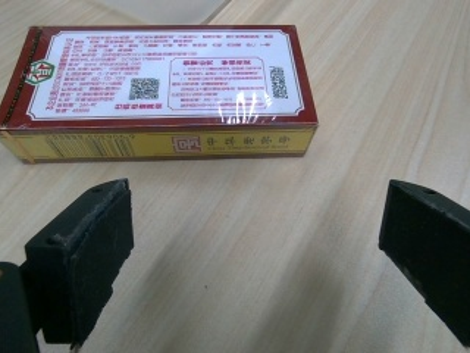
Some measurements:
Q: What does the box measure across, in m? Format: JSON
A: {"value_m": 0.06}
Q: How much length does the box have, in m? Format: JSON
A: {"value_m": 0.12}
Q: Compute the depth of the box in camera coordinates. Answer in m. Format: JSON
A: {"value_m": 0.12}
